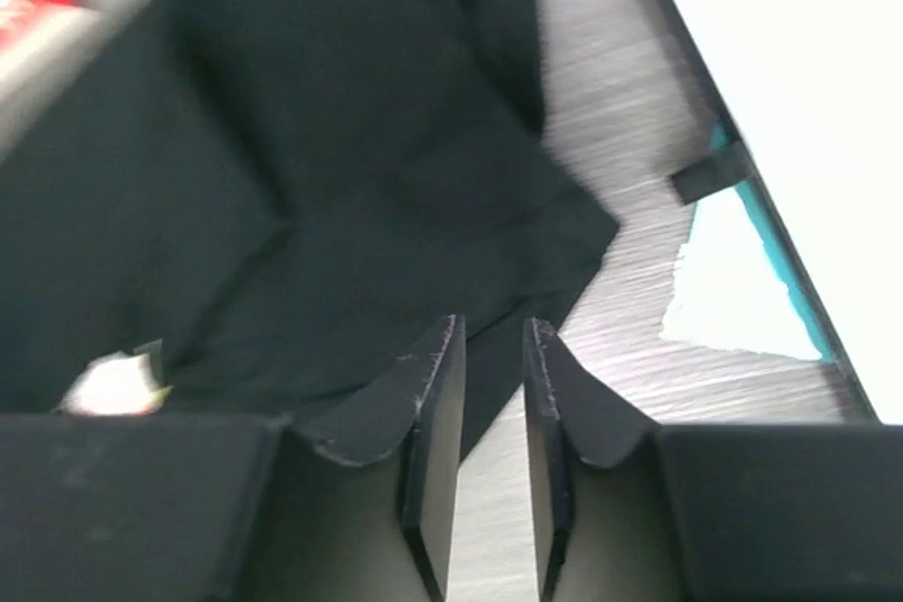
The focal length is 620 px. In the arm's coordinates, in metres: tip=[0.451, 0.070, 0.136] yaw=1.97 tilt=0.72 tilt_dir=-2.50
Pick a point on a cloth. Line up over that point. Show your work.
Cloth: at (298, 169)
Where the gripper would land: (549, 255)
Offset right in the image ~ -0.109 m
Offset up in the image ~ 0.033 m
Image right, in the arm's axes = (cos(yaw), sin(yaw)) = (cos(1.97), sin(1.97)) = (-0.389, 0.921)
Image up, in the arm's axes = (-sin(yaw), cos(yaw)) = (-0.921, -0.389)
Move = offset right * image right + offset up * image up = -0.109 * (-0.389, 0.921) + 0.033 * (-0.921, -0.389) = (0.012, -0.113) m
Goal = tip + move = (0.451, 0.070) + (0.012, -0.113) = (0.463, -0.043) m
Distance to move = sqrt(0.012**2 + (-0.113)**2) = 0.114 m
Lined up before the move (within 0.02 m)? 0.114 >= 0.02, so no
